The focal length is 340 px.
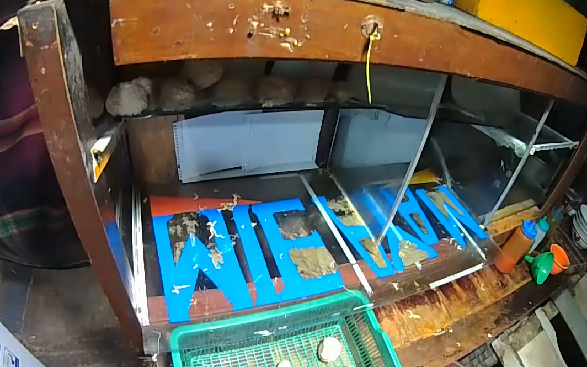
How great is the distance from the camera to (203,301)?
550 mm

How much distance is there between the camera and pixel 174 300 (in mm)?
539

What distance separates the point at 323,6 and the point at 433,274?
2.014 feet

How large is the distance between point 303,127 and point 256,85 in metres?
0.25

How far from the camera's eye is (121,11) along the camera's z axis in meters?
0.23

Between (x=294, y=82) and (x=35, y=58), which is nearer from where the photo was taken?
(x=35, y=58)

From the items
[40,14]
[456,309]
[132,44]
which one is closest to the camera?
[40,14]

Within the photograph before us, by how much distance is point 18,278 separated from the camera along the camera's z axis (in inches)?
55.01

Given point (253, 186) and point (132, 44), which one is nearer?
point (132, 44)

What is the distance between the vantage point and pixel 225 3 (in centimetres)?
25.5

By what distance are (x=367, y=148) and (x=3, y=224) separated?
3.616ft

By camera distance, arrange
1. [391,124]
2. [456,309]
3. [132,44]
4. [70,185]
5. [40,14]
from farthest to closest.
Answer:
[391,124]
[456,309]
[70,185]
[132,44]
[40,14]

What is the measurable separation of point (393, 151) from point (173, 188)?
616 millimetres

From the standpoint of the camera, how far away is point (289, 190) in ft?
2.74

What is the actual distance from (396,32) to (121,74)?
499 mm

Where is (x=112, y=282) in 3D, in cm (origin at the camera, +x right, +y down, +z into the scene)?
(-23.3, 13.1, 38.6)

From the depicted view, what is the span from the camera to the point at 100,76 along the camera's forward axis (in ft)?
1.71

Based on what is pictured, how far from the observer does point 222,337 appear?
508 mm

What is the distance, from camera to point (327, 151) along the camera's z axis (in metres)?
0.92

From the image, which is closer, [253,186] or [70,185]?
[70,185]

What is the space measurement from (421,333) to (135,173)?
30.82 inches

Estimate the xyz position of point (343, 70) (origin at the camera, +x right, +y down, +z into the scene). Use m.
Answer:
(0.124, -0.264, 0.769)

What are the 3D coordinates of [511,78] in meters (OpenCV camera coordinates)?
(0.354, -0.165, 0.445)
